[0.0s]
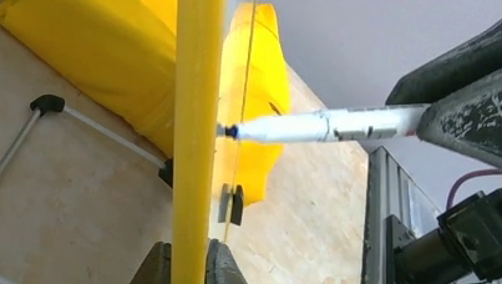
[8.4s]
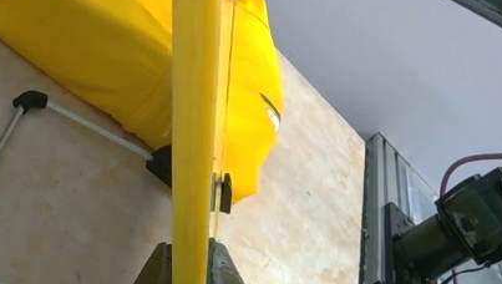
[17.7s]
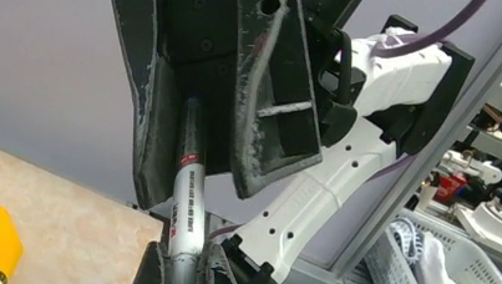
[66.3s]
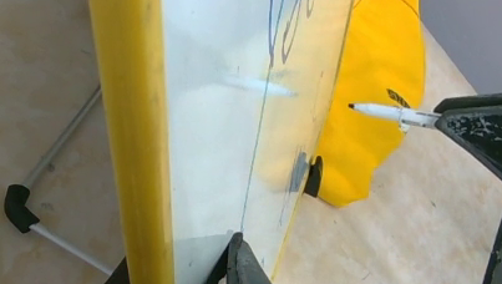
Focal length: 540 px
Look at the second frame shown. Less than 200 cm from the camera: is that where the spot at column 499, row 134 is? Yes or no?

yes

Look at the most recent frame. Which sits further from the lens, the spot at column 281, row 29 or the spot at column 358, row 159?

The farther one is the spot at column 358, row 159.

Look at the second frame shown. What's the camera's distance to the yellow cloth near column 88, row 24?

Close to 36.9 cm.

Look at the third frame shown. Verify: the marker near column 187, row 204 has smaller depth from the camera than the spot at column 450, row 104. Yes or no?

yes

